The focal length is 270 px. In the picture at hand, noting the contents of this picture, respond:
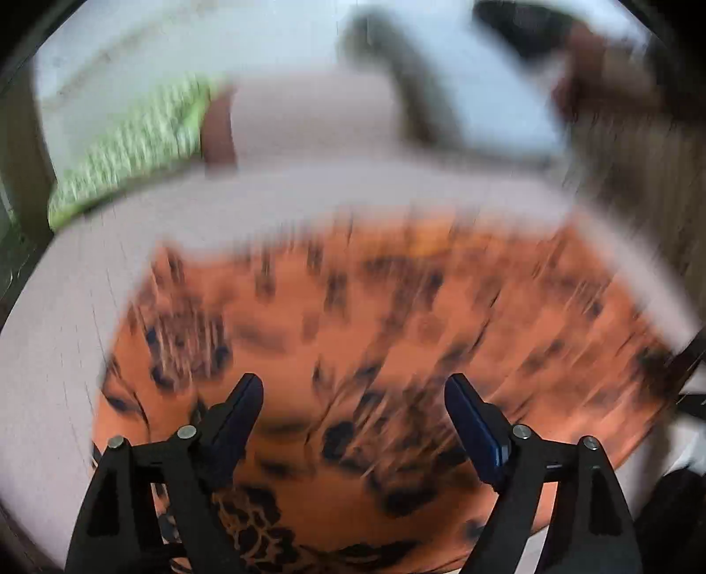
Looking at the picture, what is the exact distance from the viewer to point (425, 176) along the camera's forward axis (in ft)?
1.343

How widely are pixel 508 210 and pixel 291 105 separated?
0.449 metres

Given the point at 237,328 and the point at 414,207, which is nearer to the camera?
the point at 237,328

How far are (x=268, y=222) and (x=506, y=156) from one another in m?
0.447

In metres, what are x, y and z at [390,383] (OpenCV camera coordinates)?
(0.024, 0.050, 0.158)

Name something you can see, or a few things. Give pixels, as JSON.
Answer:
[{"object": "beige quilted cushion", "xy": [66, 353]}]

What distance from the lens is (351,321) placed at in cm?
19.0

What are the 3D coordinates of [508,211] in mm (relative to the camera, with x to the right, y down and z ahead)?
(227, -128, 330)

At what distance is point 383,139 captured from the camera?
49.4cm

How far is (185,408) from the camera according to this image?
0.141m

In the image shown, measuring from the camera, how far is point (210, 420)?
75 mm

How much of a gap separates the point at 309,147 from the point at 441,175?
268mm

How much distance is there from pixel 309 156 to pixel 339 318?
1.456 feet

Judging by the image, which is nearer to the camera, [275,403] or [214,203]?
[275,403]

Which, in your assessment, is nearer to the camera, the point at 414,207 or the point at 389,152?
the point at 414,207

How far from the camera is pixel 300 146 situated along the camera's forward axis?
48.5 cm

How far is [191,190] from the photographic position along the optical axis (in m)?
0.447

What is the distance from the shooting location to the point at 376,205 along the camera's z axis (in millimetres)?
337
